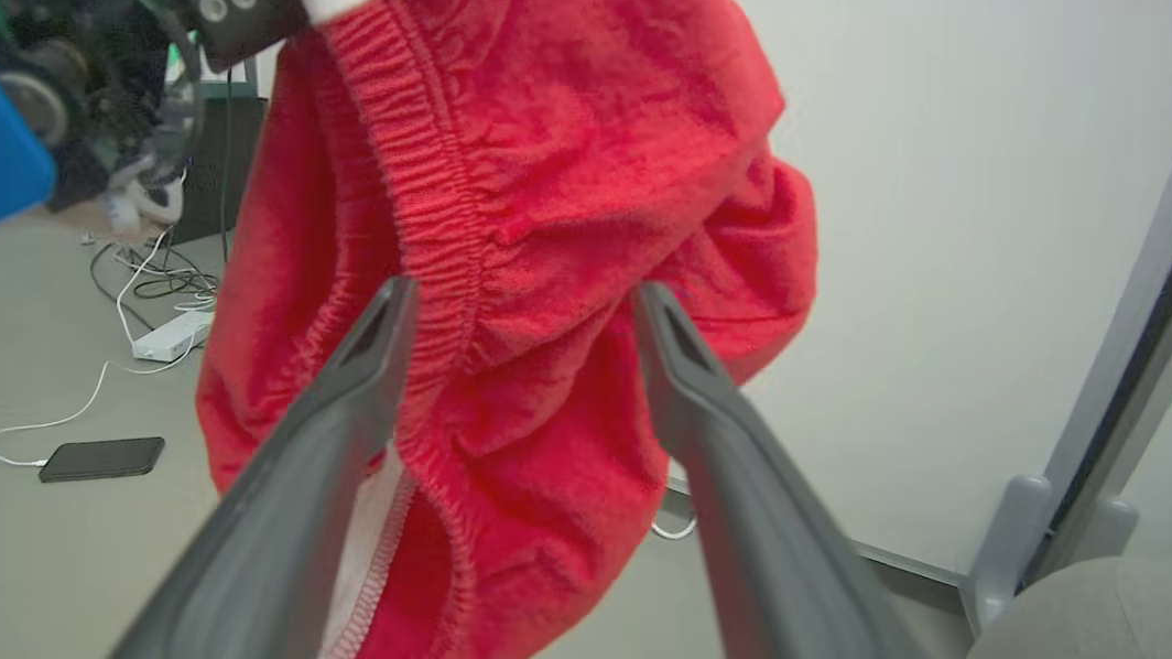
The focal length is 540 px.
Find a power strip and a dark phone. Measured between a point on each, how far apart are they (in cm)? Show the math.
Power strip: pixel (178, 335), depth ≈ 119.0 cm
Dark phone: pixel (125, 456), depth ≈ 85.7 cm
Offset across the image ≈ 19.9 cm
Depth offset = 119.0 − 85.7 = 33.3 cm
Distance = √(offset across the image² + depth offset²) = √(19.9² + 33.3²) = 38.8 cm
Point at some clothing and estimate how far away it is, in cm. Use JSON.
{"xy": [512, 157], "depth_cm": 11.0}
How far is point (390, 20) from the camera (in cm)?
9.6
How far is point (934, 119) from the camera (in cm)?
52.9
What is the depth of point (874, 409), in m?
0.63
